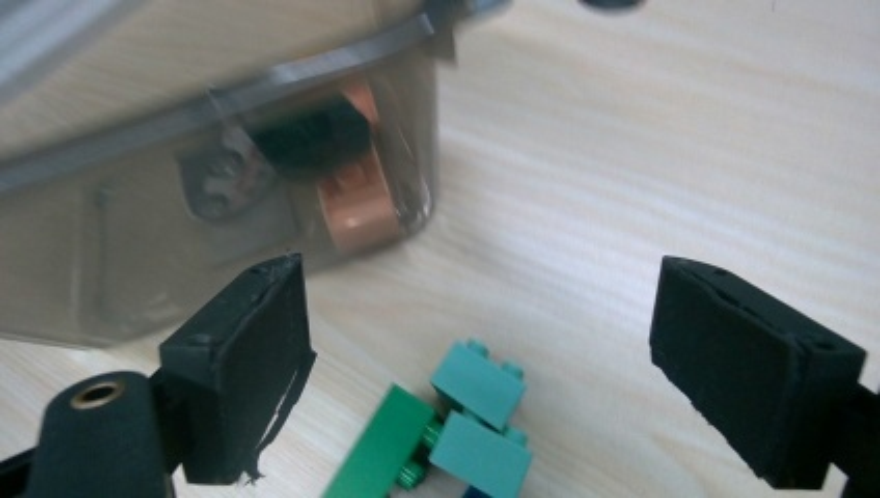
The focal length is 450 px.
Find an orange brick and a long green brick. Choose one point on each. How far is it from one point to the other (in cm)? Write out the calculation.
Orange brick: pixel (358, 202), depth: about 21.0 cm
Long green brick: pixel (378, 445), depth: about 16.1 cm
Offset in the image plane: about 9.3 cm
Depth offset = 21.0 - 16.1 = 4.9 cm
Total distance = sqrt(offset in the image plane^2 + depth offset^2) = sqrt(9.3^2 + 4.9^2) = 10.5 cm
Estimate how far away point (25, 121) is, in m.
0.300
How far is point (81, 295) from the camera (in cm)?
16.7
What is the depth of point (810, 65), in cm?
25.6
